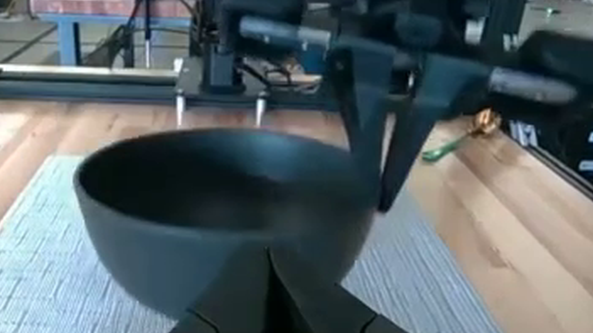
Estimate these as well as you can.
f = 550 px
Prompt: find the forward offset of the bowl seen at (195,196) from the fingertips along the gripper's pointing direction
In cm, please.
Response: The bowl seen at (195,196): 19.5 centimeters.

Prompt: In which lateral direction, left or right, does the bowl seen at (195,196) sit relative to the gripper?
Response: Hmm, left.

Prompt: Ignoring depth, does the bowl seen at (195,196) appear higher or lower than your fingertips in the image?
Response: In the image, the bowl seen at (195,196) appears higher than the fingertips.

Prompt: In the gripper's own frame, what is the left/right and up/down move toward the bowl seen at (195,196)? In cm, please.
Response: Move 2.7 centimeters left and 6.2 centimeters down.

